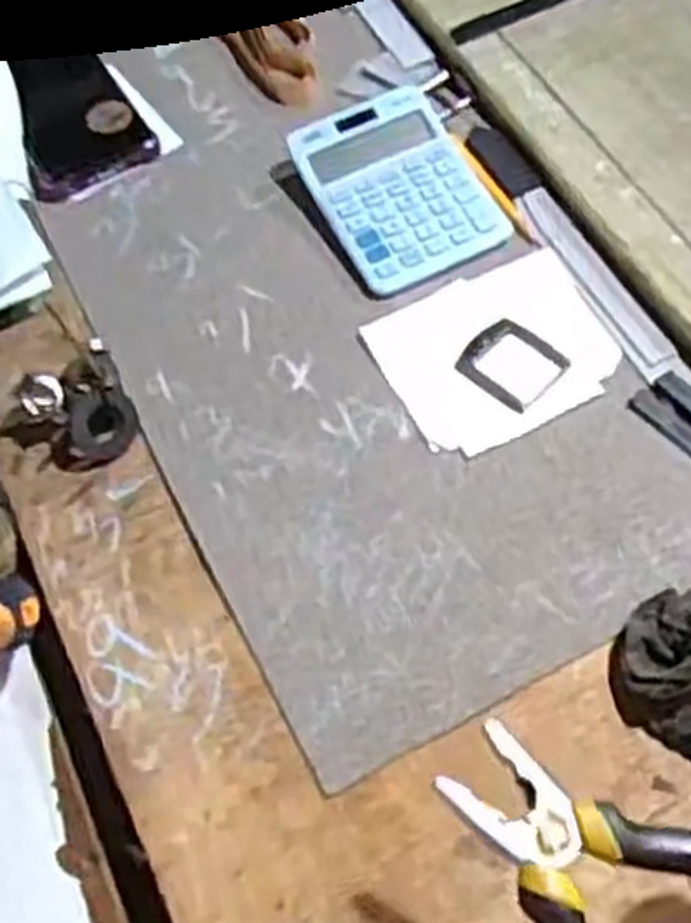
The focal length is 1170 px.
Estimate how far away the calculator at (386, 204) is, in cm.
73.8
